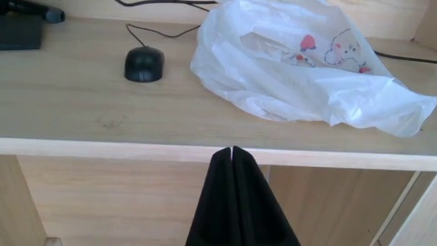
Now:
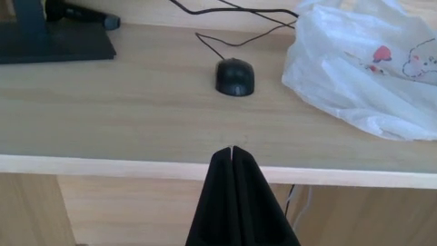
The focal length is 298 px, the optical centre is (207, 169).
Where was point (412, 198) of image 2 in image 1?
[337, 184]
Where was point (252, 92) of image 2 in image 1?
[159, 78]
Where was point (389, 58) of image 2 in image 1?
[313, 47]
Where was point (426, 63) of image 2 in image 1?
[346, 50]
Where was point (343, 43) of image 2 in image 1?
[272, 32]
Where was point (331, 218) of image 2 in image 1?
[283, 209]
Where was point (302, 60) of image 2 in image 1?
[203, 46]
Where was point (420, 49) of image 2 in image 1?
[341, 37]
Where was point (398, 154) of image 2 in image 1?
[271, 133]
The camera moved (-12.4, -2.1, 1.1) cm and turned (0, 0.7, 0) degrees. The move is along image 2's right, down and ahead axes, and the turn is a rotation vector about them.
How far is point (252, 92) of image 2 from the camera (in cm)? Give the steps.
Same point in image 1: (159, 78)
Lens distortion: small
Without the rotation = (159, 78) rotated by (0, -0.7, 0) degrees = (155, 78)
Disparity in x = 155 − 252 = -97 px
Pixels from centre = 155 − 207 = -52 px
Depth = (focal length × move right − pixels from centre × move ahead) / disparity = (298 × (-12.4) − (-52) × 1.1) / (-97) = (-3695.2 − (-57.2)) / (-97) = -3638 / (-97) = 37.5 cm
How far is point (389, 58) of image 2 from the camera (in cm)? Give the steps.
Same point in image 1: (313, 47)
Lens distortion: small
Without the rotation = (313, 47) rotated by (0, -0.7, 0) degrees = (309, 48)
Disparity in x = 309 − 389 = -80 px
Pixels from centre = 309 − 207 = 102 px
Depth = (focal length × move right − pixels from centre × move ahead) / disparity = (298 × (-12.4) − 102 × 1.1) / (-80) = (-3695.2 − 112.2) / (-80) = -3807.4 / (-80) = 47.6 cm
